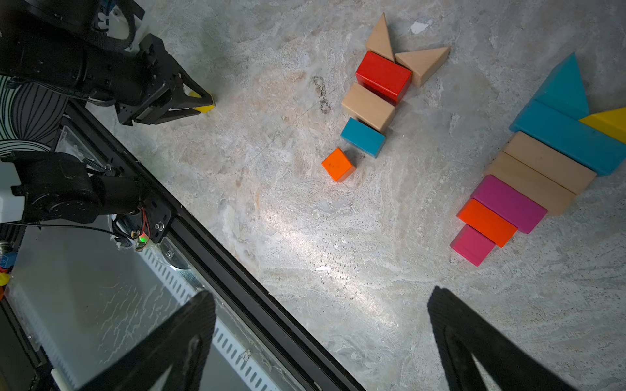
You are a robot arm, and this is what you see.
### The orange cube width in cm?
3.0

### distance from camera to the orange cube in cm?
28.5

